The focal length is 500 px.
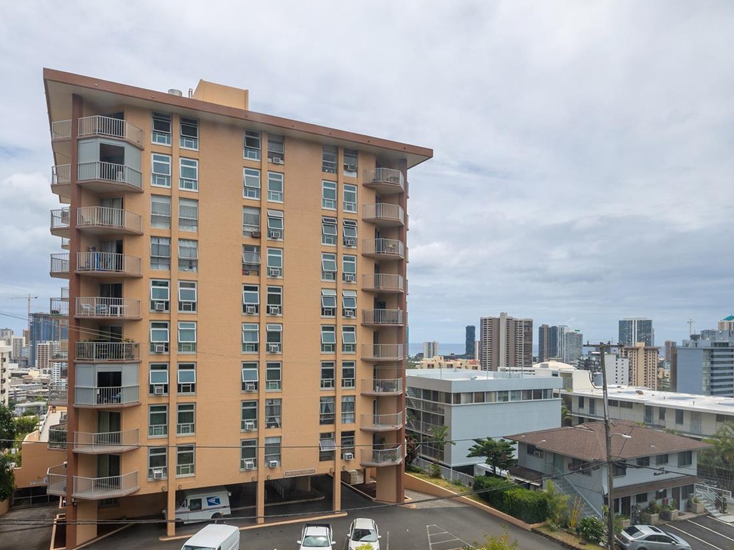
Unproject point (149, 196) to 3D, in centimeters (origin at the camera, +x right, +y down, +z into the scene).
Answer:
(-1086, -387, 2438)

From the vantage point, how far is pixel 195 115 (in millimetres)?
25641

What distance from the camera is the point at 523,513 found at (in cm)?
2708

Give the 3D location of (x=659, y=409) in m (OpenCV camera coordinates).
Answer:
(27.55, 12.79, 48.00)

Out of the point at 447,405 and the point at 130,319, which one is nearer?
the point at 130,319

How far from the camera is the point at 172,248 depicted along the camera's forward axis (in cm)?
2454

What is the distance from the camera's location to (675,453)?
104ft

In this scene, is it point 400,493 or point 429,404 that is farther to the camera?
point 429,404

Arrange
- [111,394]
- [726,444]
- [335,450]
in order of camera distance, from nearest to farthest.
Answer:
[111,394]
[335,450]
[726,444]

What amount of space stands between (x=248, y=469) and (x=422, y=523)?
9824 mm

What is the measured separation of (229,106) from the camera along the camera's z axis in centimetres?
2760

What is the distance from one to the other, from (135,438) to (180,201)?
39.1 ft

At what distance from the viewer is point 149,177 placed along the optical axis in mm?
24420

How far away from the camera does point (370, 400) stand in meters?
29.7

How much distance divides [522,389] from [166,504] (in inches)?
1176

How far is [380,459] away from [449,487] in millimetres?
6544

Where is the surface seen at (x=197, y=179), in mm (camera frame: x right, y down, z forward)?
(-8845, -4905, 25508)

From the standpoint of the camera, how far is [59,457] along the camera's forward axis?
29.1 meters

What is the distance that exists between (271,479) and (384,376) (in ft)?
29.7

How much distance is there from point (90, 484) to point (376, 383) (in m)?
15.9

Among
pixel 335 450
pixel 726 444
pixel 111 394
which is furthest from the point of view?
pixel 726 444

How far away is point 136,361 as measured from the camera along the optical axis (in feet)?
76.3

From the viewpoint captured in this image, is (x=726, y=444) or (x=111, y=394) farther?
(x=726, y=444)
